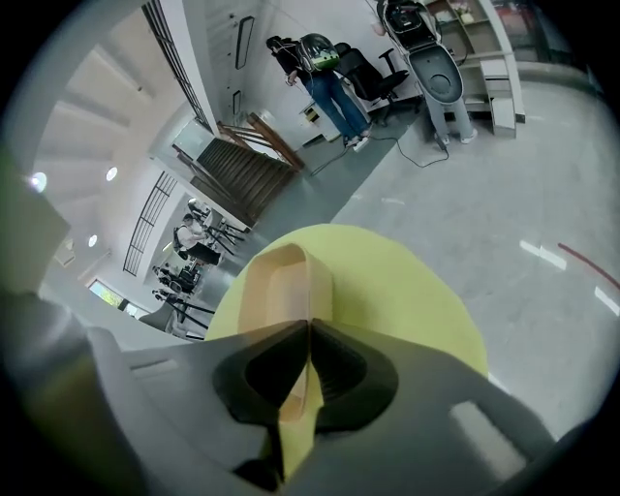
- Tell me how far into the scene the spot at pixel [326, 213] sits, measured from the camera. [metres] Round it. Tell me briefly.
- About 1.1 m from the camera.
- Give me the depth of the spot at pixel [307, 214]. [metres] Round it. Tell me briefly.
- Maybe 1.3 m.
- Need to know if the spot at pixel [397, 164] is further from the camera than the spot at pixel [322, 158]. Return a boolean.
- False
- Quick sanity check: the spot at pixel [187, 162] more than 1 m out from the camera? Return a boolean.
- True
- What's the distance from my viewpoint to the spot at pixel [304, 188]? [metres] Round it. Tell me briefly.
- Its depth is about 1.7 m.
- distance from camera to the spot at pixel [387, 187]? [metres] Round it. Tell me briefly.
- It's roughly 1.1 m from the lens.
